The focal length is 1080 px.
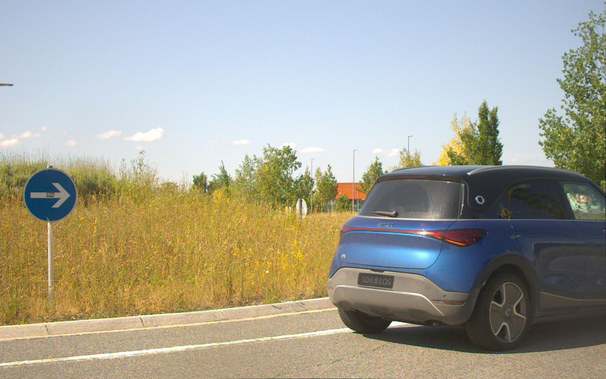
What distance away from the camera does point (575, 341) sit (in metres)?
10.1

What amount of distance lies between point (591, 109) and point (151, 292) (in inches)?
1607

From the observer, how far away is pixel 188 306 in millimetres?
11752

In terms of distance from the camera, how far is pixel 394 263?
9.04 metres

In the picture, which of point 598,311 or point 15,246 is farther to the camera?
point 15,246

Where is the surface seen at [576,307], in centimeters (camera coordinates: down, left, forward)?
(111, -252, 991)

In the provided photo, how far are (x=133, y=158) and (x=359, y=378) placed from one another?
16.4m

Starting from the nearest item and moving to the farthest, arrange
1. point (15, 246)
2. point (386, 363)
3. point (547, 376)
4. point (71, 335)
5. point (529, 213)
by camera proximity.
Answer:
point (547, 376) → point (386, 363) → point (529, 213) → point (71, 335) → point (15, 246)

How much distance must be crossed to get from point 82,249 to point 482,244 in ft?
22.6

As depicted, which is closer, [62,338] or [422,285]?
[422,285]

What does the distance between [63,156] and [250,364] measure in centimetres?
1202

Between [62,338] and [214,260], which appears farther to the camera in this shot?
[214,260]

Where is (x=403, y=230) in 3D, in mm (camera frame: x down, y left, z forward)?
(373, -865, 9133)

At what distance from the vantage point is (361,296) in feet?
31.1

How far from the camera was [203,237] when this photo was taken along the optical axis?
53.5ft

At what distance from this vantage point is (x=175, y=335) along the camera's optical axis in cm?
1047

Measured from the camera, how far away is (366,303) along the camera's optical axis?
9.21 meters

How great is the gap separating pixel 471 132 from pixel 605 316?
2205 inches

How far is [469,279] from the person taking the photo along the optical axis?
900 cm

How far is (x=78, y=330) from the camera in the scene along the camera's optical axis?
10.6 m

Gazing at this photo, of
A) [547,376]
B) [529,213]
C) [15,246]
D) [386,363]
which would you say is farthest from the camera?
[15,246]

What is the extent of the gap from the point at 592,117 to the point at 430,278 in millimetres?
43708

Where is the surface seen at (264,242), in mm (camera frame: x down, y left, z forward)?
(861, 560, 16413)
